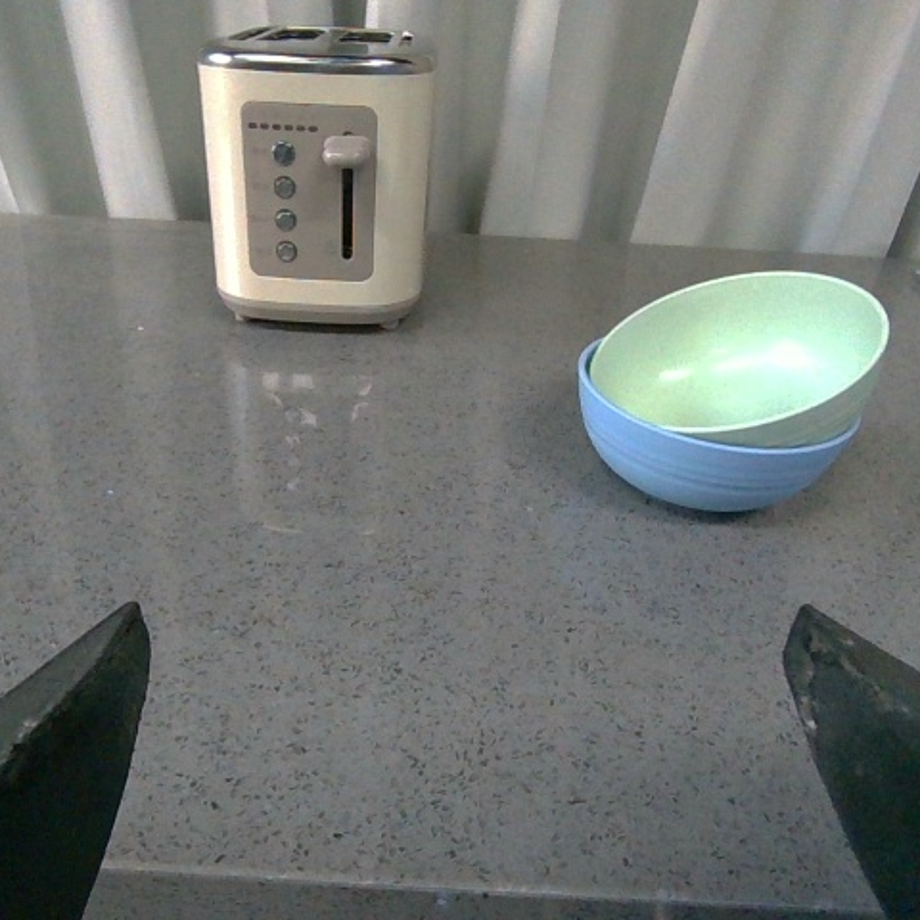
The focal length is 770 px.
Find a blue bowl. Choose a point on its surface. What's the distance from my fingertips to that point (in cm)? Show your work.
Where the fingertips would meet: at (455, 632), depth ≈ 10.2 cm
Blue bowl: at (685, 470), depth ≈ 34.6 cm
Forward = object depth - fingertip depth = 34.6 - 10.2 = 24.4 cm
Right of the fingertips ≈ 12.6 cm
Down from the fingertips ≈ -2.2 cm
Total distance = √(forward² + right² + down²) = √(24.4² + 12.6² + (-2.2)²) = 27.5 cm
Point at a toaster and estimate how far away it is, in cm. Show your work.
Position in the image: (315, 114)
Edges: (208, 169), (426, 180)
Span in pixels = √((426 - 208)² + (180 - 169)²) = 218 px
Actual span ≈ 14.3 cm
Distance from the camera = focal length · actual span / span in pixels = 770 · 14.3 / 218 = 50.5 cm
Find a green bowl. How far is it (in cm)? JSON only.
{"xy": [761, 359], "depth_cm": 42.0}
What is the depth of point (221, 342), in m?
0.54
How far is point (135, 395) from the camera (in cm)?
46.9
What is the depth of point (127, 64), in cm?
71.7
